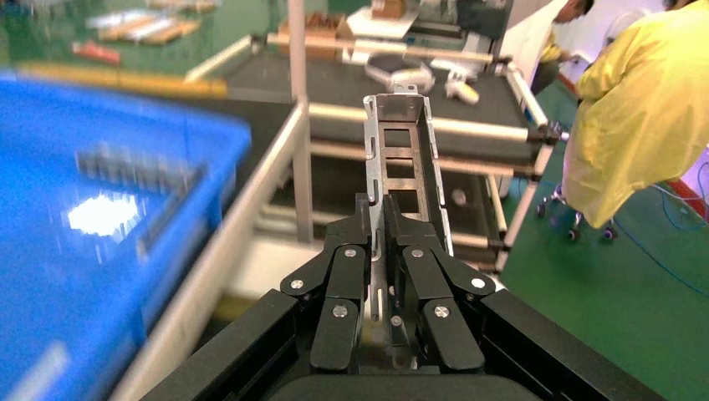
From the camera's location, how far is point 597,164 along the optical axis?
255.2cm

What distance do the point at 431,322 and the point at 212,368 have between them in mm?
52

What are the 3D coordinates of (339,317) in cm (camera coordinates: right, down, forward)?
(-0.4, 2.9, 9.4)

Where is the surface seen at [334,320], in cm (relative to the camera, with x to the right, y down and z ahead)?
(-0.5, 3.0, 9.3)

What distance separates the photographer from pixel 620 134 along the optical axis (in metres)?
2.372

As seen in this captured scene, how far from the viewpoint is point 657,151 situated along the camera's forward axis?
91.08 inches

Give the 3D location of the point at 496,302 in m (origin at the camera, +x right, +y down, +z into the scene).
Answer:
(0.039, 0.027, 0.100)

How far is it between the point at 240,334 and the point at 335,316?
24mm

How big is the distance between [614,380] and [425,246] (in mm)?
64

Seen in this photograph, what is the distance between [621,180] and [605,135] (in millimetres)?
327

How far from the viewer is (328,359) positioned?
0.082 meters

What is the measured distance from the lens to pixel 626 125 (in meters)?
2.323

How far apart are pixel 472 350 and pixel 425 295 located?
0.022 metres

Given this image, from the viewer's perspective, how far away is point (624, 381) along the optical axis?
7.5cm

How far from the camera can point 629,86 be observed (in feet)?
7.462

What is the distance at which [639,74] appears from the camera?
2.223m

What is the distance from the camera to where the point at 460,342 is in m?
0.085
